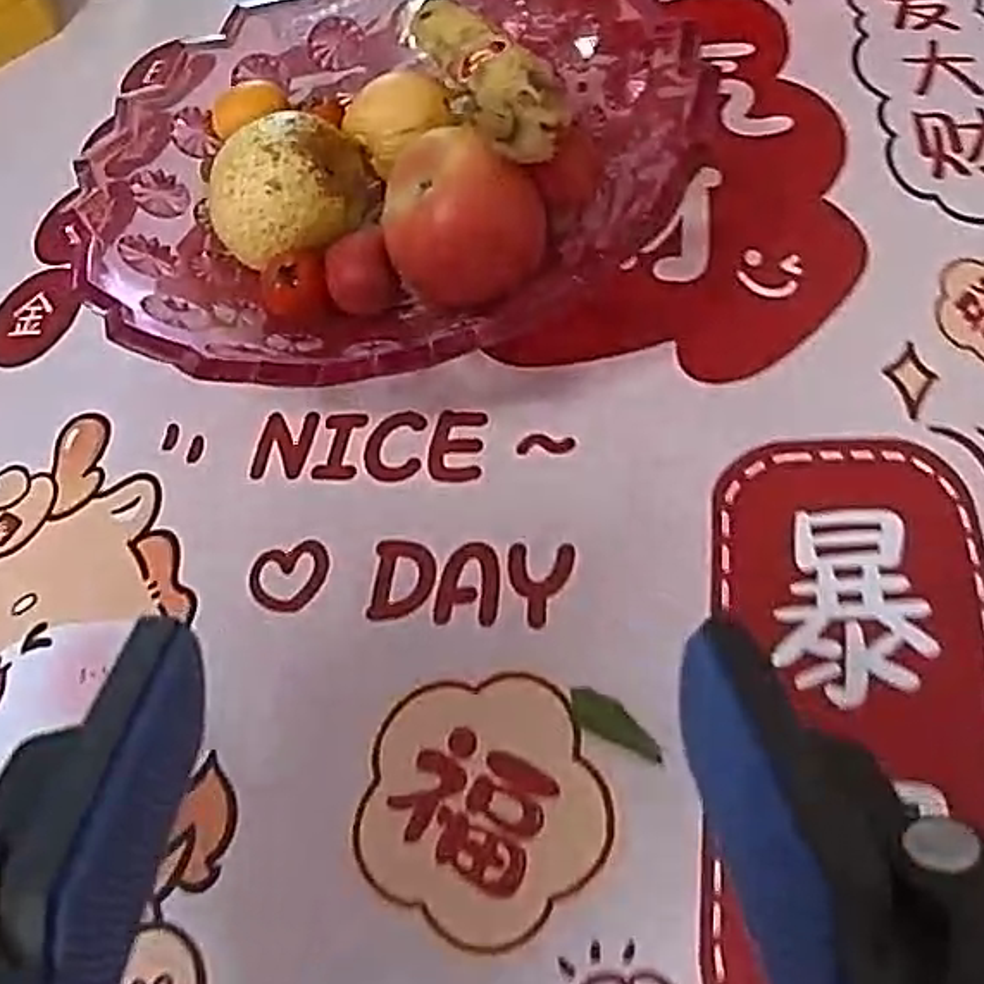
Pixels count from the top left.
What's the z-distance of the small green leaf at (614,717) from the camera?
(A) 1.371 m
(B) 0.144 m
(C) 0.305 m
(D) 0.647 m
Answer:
(C) 0.305 m
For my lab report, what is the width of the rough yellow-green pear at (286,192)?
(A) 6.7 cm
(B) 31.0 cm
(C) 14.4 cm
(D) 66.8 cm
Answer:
(A) 6.7 cm
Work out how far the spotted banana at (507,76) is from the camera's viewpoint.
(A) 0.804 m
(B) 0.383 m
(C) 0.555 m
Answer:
(B) 0.383 m
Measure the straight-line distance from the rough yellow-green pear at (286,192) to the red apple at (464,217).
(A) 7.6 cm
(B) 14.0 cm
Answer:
(A) 7.6 cm
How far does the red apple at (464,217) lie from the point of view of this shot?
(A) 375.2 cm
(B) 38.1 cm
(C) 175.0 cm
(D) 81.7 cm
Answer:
(B) 38.1 cm
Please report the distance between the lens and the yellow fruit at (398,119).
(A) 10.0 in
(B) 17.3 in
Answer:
(B) 17.3 in
